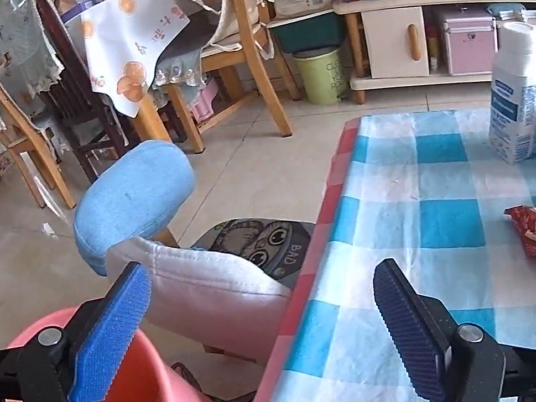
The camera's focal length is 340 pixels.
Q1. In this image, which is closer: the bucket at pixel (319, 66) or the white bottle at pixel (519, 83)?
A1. white bottle

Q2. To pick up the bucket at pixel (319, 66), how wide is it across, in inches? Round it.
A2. 7

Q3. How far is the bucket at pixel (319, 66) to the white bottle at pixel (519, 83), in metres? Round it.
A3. 1.22

